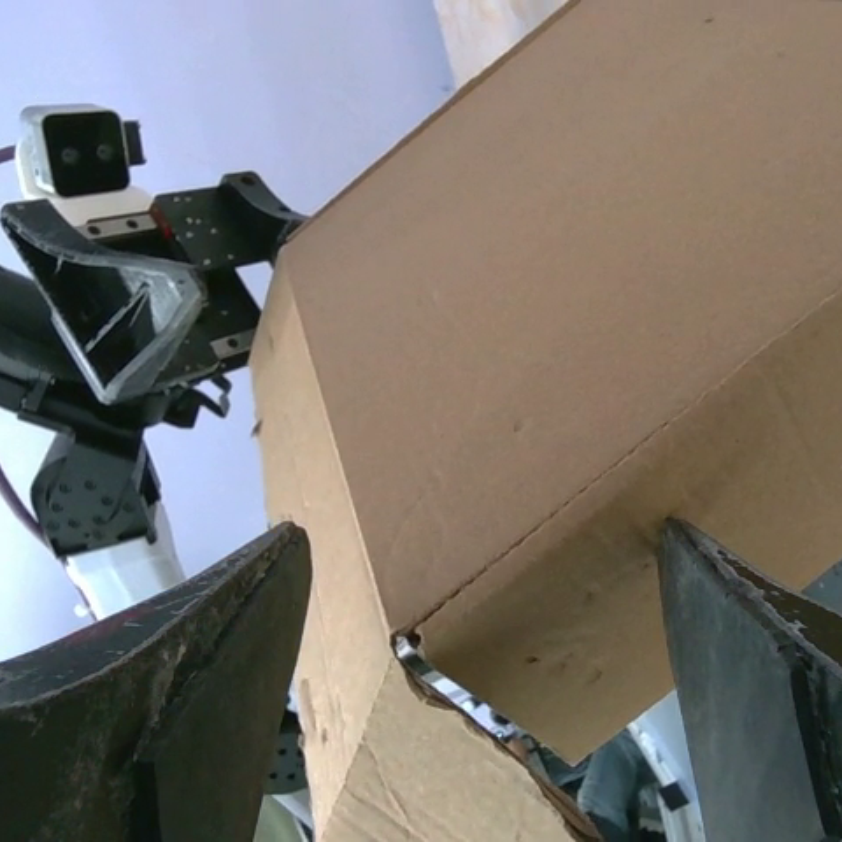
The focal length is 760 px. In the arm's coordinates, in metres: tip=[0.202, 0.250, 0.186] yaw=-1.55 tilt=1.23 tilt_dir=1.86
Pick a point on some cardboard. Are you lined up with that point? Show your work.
Cardboard: pixel (767, 232)
Spot straight below the gripper: (482, 530)
Offset right in the picture ≈ -0.034 m (measured parallel to the ground, though from here the point appears right of the landing spot)
Offset up in the picture ≈ 0.021 m
Picture right, in the arm's axes = (cos(yaw), sin(yaw)) = (cos(-1.55), sin(-1.55)) = (0.021, -1.000)
Picture up, in the arm's axes = (-sin(yaw), cos(yaw)) = (1.000, 0.021)
Move = offset right · picture right + offset up · picture up = -0.034 · (0.021, -1.000) + 0.021 · (1.000, 0.021) = (0.020, 0.034) m
Target = tip + move = (0.202, 0.250) + (0.020, 0.034) = (0.222, 0.284) m
Distance to move = √(0.020² + 0.034²) = 0.039 m
Lined up (within 0.02 m)? 0.039 ≥ 0.02, so no
